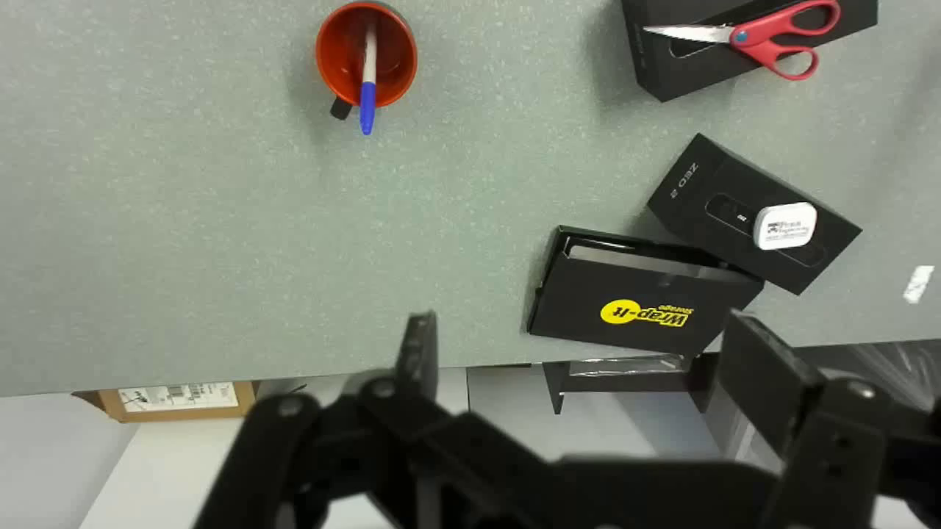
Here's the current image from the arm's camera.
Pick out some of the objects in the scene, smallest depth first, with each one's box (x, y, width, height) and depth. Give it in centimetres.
red scissors: [644, 0, 197, 81]; 48.1 cm
blue pen: [359, 17, 18, 118]; 48.6 cm
red mug: [314, 1, 104, 119]; 52.7 cm
black ZED 2 box: [648, 134, 214, 161]; 57.7 cm
white eraser: [753, 202, 64, 48]; 58.0 cm
black Wrap-It box: [528, 226, 236, 128]; 65.7 cm
brown cardboard box: [73, 381, 187, 41]; 99.9 cm

